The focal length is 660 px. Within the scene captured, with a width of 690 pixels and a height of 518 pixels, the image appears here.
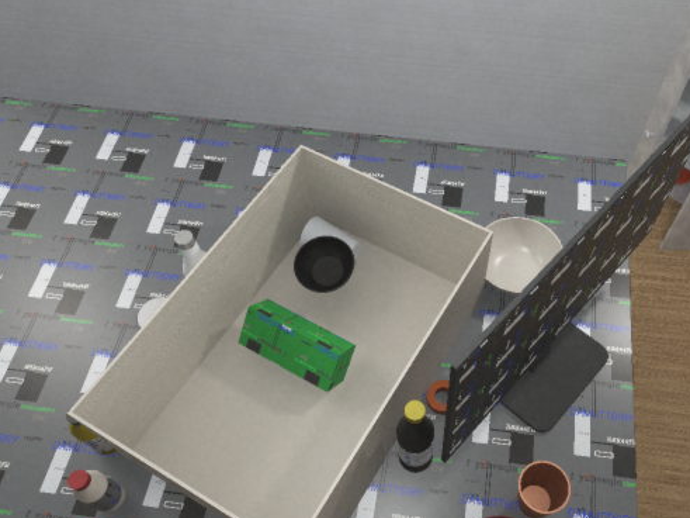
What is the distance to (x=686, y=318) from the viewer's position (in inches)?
80.98

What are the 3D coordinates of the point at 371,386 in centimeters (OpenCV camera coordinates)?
(5.1, 23.7, 121.4)

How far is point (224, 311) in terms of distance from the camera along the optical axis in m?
1.268

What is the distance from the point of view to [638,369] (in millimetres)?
1980

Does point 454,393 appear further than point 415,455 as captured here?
No

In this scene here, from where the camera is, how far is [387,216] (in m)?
1.268

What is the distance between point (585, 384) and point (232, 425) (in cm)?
64.7

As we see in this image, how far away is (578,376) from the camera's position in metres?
1.174

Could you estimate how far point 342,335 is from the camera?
127.8cm

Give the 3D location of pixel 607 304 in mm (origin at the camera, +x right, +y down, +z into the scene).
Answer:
(523, 91, 1259)

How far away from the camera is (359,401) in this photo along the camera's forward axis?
1.200 m

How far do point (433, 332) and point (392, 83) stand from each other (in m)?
0.616

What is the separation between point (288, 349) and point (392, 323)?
215 millimetres

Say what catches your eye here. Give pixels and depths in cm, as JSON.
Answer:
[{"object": "bowl", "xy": [323, 263], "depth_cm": 132.0}, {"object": "cup", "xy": [543, 489], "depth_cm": 107.7}, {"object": "monitor", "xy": [561, 303], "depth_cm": 92.4}]

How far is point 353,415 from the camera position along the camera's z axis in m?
1.187

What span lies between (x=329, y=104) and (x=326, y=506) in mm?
908
